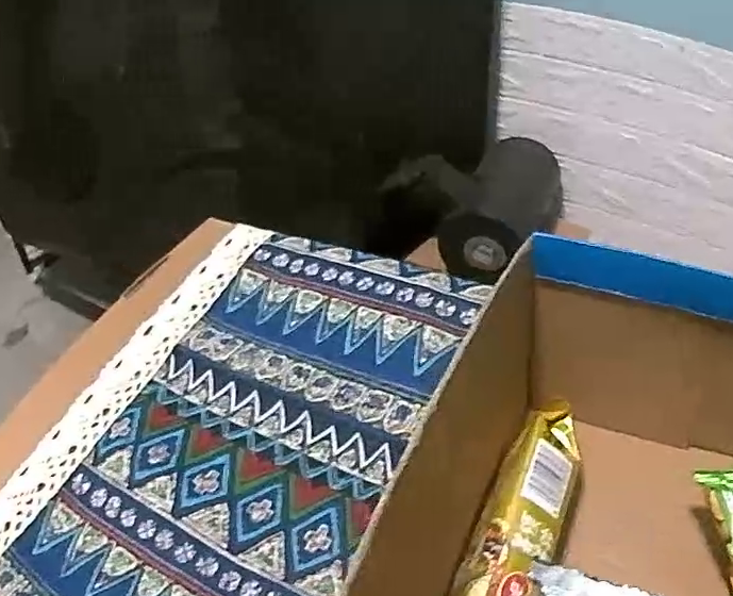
1. Could you check which is nearer to the camera, the patterned blue cloth at pixel (181, 509) or the spot at pixel (614, 161)?
The patterned blue cloth at pixel (181, 509).
2. Could you check which is nearer to the camera, the spot at pixel (165, 396) or the cardboard box at pixel (723, 296)?
The cardboard box at pixel (723, 296).
3. Could you check which is nearer to the camera, the black cylinder at pixel (500, 211) or the gold packet at pixel (521, 530)?
The gold packet.
4. Could you check which is nearer to the camera, the spot at pixel (257, 592) or the spot at pixel (326, 454)?
The spot at pixel (257, 592).
5. Could you check which is nearer to the camera, the spot at pixel (573, 210) or the spot at pixel (282, 30)?
The spot at pixel (282, 30).
